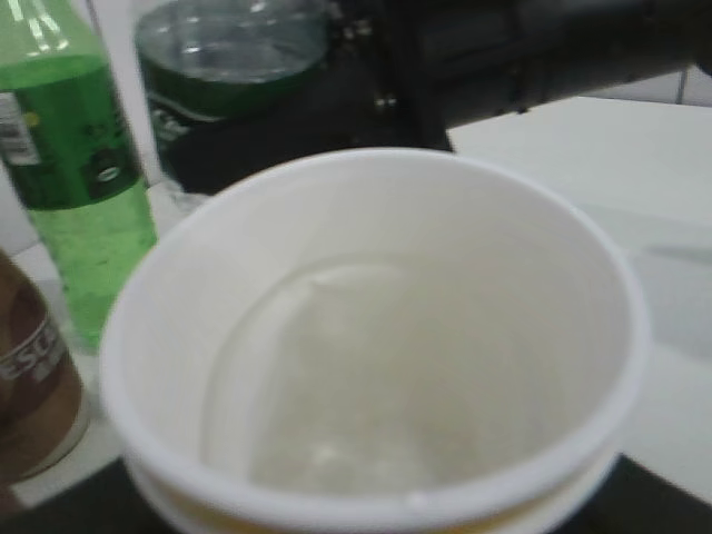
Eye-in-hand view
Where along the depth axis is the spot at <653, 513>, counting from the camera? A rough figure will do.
7cm
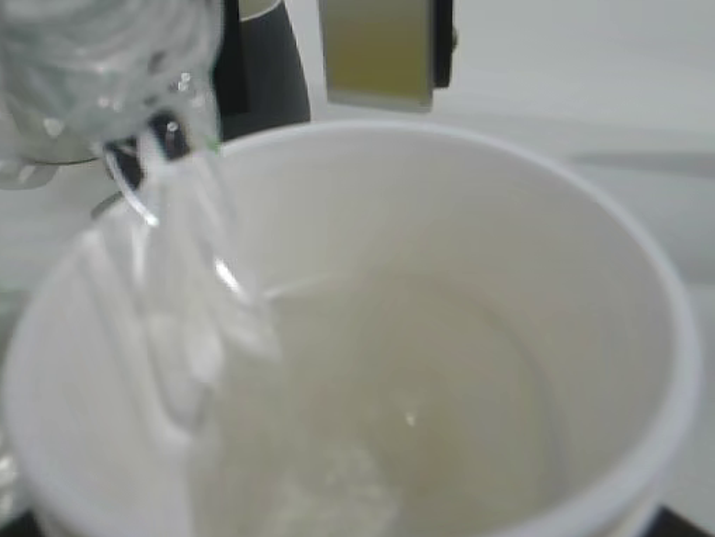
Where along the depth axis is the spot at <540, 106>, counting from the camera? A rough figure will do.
41cm
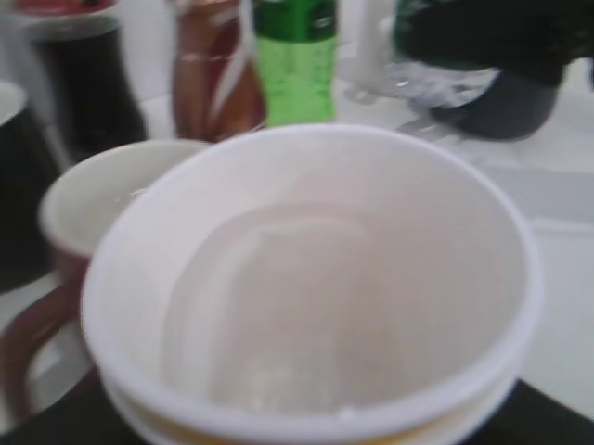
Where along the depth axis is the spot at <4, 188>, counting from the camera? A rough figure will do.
22cm
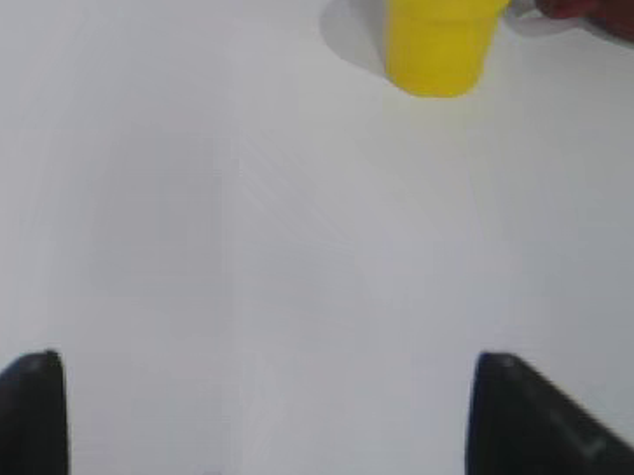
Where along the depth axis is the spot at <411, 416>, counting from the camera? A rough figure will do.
32cm
